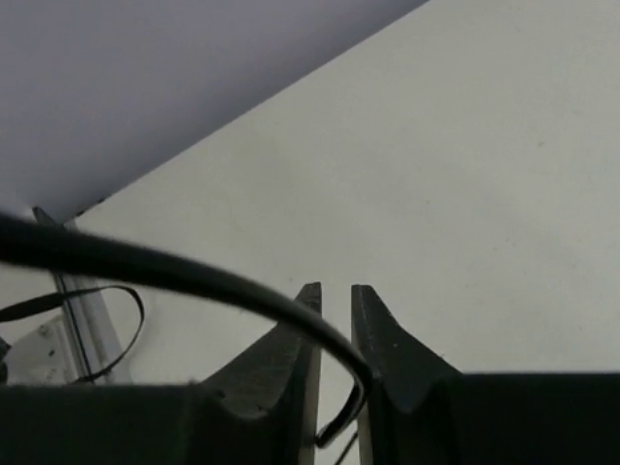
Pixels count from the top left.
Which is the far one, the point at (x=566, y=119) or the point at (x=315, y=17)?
the point at (x=315, y=17)

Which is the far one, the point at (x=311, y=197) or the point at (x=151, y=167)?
the point at (x=151, y=167)

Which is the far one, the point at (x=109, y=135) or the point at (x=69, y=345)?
the point at (x=109, y=135)

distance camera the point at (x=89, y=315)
55 cm

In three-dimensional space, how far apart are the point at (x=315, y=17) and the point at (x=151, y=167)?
30 cm

